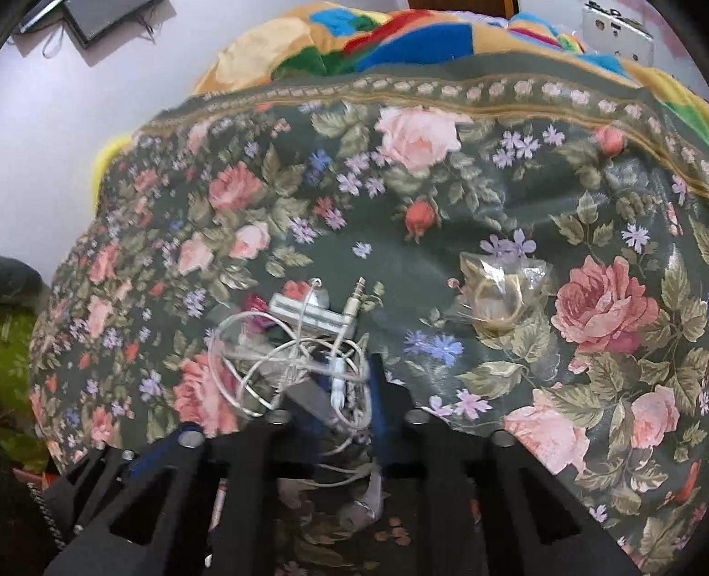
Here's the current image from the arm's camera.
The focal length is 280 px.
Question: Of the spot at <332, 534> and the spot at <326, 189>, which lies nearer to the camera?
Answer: the spot at <332, 534>

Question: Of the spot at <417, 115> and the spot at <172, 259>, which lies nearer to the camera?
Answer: the spot at <417, 115>

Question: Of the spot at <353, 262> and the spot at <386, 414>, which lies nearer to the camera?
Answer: the spot at <386, 414>

